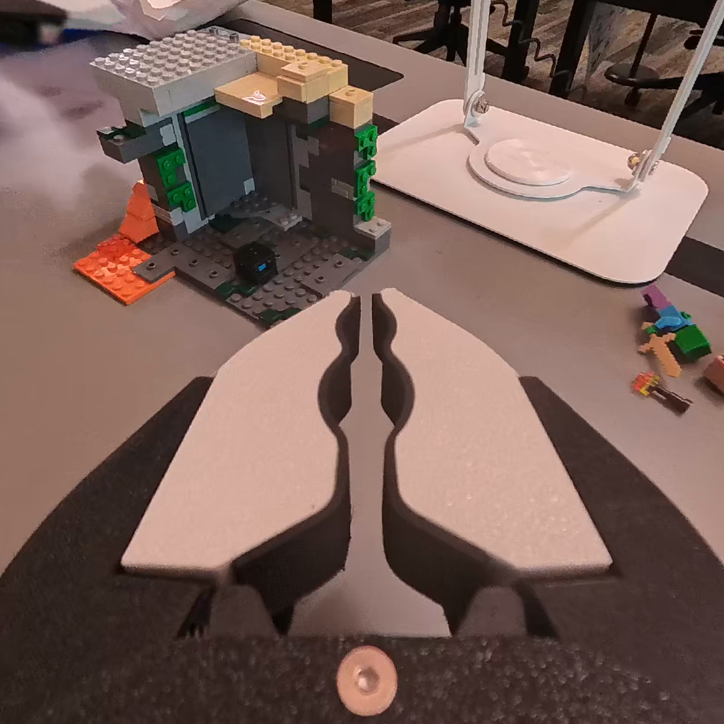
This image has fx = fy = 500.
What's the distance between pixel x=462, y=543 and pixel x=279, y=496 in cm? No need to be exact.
about 3 centimetres
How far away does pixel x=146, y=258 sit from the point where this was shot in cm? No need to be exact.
about 28 centimetres
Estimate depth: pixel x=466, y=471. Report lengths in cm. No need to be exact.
about 8 centimetres
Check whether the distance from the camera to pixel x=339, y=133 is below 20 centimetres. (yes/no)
no
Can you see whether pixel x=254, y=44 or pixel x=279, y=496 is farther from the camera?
pixel x=254, y=44
